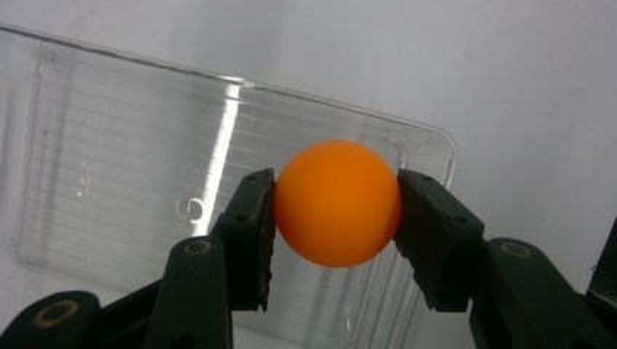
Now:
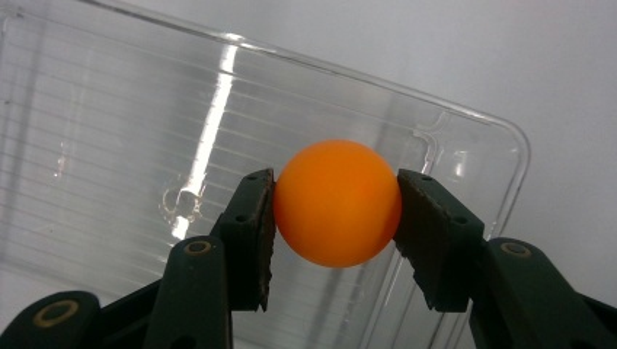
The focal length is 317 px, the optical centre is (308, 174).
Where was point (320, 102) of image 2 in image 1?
[306, 117]
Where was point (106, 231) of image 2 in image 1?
[129, 238]
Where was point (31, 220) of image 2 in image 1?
[66, 231]
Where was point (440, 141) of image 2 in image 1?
[412, 146]
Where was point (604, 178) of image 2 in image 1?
[559, 170]
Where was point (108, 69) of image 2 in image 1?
[126, 99]
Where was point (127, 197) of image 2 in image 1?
[146, 207]
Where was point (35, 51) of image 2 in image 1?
[66, 88]
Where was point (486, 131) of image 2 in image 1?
[452, 135]
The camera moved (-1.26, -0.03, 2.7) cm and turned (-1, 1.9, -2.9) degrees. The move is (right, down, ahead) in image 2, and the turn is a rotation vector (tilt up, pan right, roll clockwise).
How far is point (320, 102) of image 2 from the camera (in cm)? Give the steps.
Same point in image 1: (306, 117)
Lens distortion: small
Corrected for the turn = (306, 117) rotated by (1, -1.9, 2.9) degrees = (299, 111)
Disparity in x = 299 - 320 = -21 px
Pixels from centre = 299 - 308 = -9 px
Depth = (focal length × move right - pixels from centre × move ahead) / disparity = (317 × (-1.26) - (-9) × 2.7) / (-21) = (-399.42 - (-24.3)) / (-21) = -375.12 / (-21) = 17.9 cm
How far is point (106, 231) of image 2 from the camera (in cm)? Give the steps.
Same point in image 1: (129, 238)
Lens distortion: small
Corrected for the turn = (129, 238) rotated by (1, -1.9, 2.9) degrees = (113, 224)
Disparity in x = 113 - 106 = 7 px, too small to triangulate
Depth ≈ 19.1 cm
